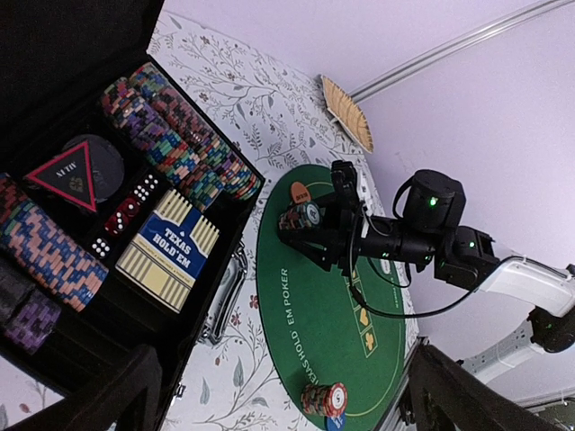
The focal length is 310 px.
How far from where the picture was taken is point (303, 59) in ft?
2.037

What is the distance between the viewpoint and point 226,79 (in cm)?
42.4

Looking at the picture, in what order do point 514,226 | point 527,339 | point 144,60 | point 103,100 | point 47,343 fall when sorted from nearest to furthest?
1. point 47,343
2. point 103,100
3. point 144,60
4. point 527,339
5. point 514,226

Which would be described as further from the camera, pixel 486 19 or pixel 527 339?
pixel 486 19

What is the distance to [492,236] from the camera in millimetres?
660

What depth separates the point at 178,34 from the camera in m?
0.370

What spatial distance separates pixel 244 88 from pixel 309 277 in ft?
1.004

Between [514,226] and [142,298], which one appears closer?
[142,298]

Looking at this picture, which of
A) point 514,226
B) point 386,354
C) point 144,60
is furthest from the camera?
point 514,226

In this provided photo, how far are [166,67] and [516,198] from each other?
0.787 m

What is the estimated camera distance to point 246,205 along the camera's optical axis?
32.3 centimetres

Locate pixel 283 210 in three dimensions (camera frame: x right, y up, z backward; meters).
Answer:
(-0.006, 0.008, -0.428)

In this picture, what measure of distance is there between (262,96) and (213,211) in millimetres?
264

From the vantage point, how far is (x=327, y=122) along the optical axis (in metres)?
0.667

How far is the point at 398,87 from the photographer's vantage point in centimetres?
78.2

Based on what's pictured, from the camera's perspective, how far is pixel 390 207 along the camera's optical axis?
820mm

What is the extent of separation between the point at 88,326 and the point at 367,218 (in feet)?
1.027

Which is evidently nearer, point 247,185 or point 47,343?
point 47,343

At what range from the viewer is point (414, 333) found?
70.9 cm

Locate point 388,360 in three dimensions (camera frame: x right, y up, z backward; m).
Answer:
(0.200, -0.287, -0.541)

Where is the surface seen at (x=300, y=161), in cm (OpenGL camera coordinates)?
(2.3, 9.2, -51.6)

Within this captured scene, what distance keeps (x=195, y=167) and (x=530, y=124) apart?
778mm

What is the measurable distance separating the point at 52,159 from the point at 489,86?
0.883m
